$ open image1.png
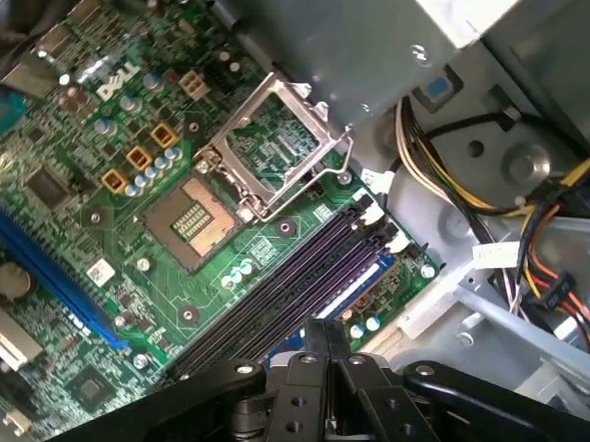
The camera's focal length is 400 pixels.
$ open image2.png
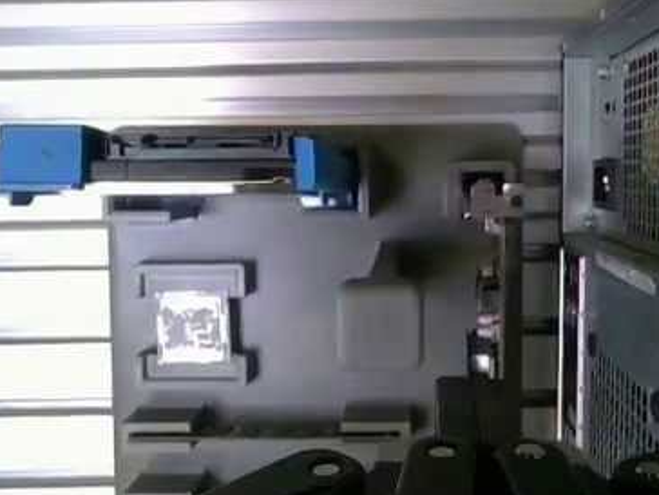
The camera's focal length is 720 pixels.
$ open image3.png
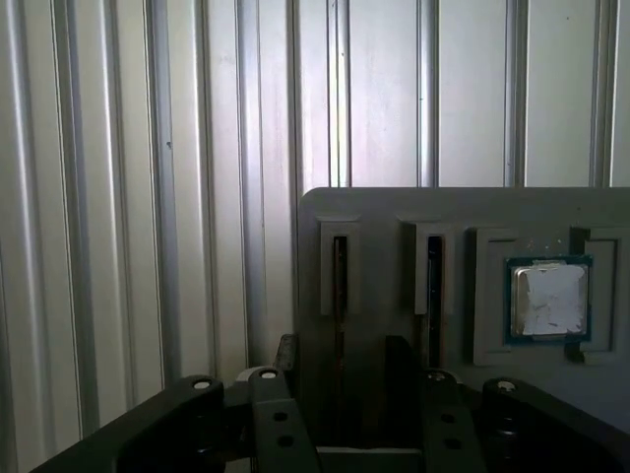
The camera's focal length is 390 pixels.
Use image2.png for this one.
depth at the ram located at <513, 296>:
297 mm
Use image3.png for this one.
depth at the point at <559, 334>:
161 mm
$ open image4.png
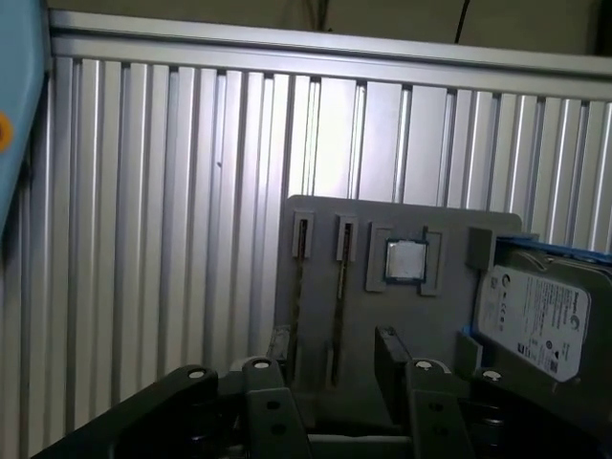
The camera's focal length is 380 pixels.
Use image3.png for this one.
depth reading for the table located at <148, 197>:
174 mm
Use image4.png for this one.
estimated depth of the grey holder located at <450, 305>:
328 mm
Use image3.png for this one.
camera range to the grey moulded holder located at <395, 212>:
165 mm
